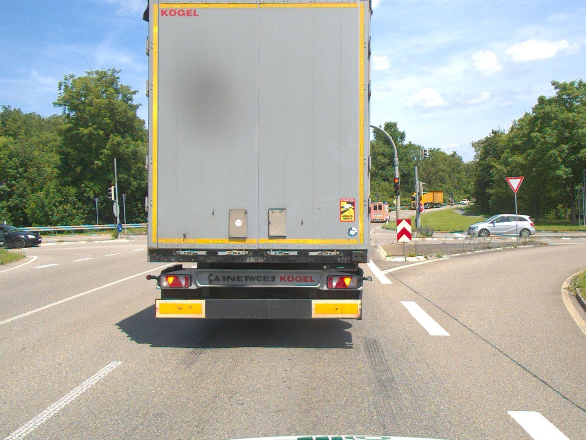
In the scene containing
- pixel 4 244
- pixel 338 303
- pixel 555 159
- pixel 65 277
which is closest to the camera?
pixel 338 303

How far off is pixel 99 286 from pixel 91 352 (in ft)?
22.8

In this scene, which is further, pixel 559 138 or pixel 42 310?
pixel 559 138

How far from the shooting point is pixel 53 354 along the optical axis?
6673 mm

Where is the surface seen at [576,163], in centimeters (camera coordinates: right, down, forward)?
(2546, -484, 5224)

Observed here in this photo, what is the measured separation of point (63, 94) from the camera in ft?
179

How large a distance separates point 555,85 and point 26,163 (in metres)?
52.9

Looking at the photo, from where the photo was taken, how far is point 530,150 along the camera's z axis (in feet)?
171

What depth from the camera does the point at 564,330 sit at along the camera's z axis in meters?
7.90

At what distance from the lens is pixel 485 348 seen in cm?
682

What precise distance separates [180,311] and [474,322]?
438 centimetres

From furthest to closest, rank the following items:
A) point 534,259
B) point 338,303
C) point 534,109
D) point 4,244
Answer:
point 534,109
point 4,244
point 534,259
point 338,303

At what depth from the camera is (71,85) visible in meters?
63.3

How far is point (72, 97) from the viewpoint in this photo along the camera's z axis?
53856 millimetres

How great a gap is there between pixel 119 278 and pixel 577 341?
11.3m

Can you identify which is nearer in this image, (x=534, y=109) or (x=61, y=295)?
(x=61, y=295)

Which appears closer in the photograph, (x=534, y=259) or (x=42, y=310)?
(x=42, y=310)

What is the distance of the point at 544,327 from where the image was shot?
816 cm

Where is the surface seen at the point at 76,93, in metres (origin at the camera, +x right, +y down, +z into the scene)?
(-19.47, -10.83, 53.93)

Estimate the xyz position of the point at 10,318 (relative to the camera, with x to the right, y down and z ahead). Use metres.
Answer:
(-4.31, 1.43, 9.17)

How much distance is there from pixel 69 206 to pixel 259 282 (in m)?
52.0

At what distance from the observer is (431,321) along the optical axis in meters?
8.58

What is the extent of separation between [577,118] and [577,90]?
421 cm
